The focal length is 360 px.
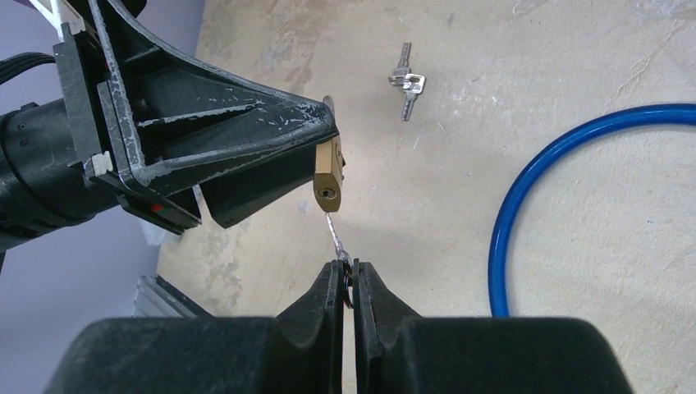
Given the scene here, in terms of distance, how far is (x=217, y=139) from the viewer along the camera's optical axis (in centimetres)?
15.5

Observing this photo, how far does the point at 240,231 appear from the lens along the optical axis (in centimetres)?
46.8

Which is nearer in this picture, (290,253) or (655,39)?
(655,39)

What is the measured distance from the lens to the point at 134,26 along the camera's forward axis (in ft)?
0.516

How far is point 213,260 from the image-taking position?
1.655ft

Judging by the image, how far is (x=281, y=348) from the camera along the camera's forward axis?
0.108 ft

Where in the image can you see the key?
(334, 234)

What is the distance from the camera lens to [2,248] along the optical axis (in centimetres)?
17.5

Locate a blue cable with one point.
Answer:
[498,247]

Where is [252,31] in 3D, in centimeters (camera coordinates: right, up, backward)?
(-14.4, 24.0, -50.0)

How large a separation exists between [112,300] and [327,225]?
0.491 meters

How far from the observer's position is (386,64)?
344mm

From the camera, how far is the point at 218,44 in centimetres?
55.6

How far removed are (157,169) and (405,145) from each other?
0.738 feet

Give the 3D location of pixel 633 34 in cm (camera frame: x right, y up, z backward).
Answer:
(17.6, 10.6, -22.2)

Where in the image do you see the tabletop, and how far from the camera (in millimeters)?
(574,49), 242 millimeters

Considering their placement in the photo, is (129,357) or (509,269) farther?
(509,269)

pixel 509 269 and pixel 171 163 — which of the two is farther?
pixel 509 269

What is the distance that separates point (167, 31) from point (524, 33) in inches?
22.25

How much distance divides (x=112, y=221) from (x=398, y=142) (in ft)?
1.730
